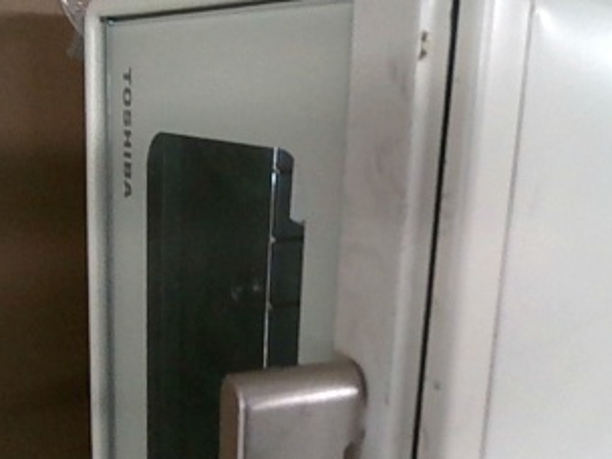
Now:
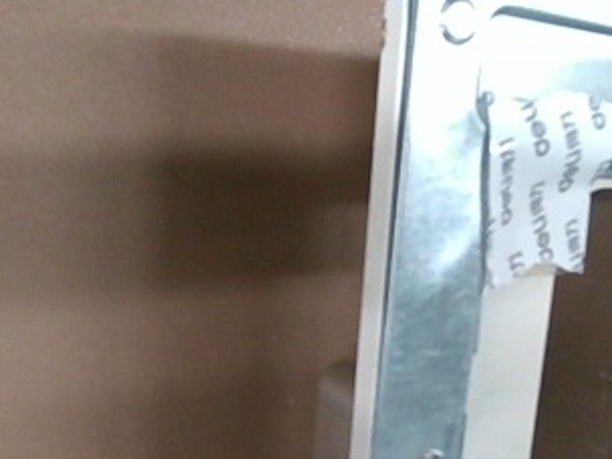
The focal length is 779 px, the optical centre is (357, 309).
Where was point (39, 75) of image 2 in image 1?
out of view
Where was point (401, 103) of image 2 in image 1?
moved
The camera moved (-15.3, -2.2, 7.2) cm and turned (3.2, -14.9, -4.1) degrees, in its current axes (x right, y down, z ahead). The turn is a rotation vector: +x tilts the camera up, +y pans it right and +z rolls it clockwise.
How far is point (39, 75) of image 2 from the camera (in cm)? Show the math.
In image 1: out of view, so can't triangulate
Depth by eye ≈ 15.3 cm
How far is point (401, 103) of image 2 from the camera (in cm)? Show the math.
In image 1: it moved, so can't triangulate
Depth by eye ≈ 12.0 cm
